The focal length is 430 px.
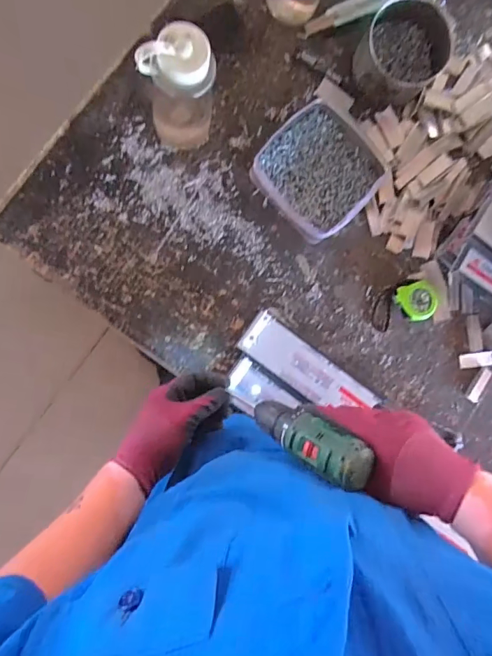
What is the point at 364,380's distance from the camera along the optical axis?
76.5 centimetres

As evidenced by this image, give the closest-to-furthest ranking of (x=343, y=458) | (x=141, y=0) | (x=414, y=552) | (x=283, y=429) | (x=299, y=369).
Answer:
(x=414, y=552)
(x=343, y=458)
(x=283, y=429)
(x=299, y=369)
(x=141, y=0)

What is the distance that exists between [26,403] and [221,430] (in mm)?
863

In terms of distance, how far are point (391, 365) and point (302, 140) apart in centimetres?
42.6

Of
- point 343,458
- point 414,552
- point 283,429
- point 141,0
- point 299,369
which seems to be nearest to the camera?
point 414,552

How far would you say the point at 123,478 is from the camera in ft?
1.609

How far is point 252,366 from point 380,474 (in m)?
0.320

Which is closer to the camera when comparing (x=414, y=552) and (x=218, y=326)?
(x=414, y=552)

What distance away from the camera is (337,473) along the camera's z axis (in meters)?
0.411

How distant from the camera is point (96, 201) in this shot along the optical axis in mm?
720

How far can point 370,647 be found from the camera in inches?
9.37

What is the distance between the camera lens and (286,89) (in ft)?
2.530

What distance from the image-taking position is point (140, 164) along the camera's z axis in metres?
0.730

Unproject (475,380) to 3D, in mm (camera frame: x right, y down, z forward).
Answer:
(423, 96, 792)

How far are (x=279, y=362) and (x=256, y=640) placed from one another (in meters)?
0.504

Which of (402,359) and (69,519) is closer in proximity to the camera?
(69,519)

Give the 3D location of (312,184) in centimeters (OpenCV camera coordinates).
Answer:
(11.6, -25.0, 74.9)

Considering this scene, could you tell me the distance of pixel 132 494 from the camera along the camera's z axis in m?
0.489

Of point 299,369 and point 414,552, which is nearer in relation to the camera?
point 414,552

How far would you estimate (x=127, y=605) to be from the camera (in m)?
0.269

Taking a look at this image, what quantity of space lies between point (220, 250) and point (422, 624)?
0.591 metres

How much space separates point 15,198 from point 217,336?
399mm

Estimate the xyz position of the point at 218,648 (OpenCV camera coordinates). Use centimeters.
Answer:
(-1.4, 16.2, 21.7)
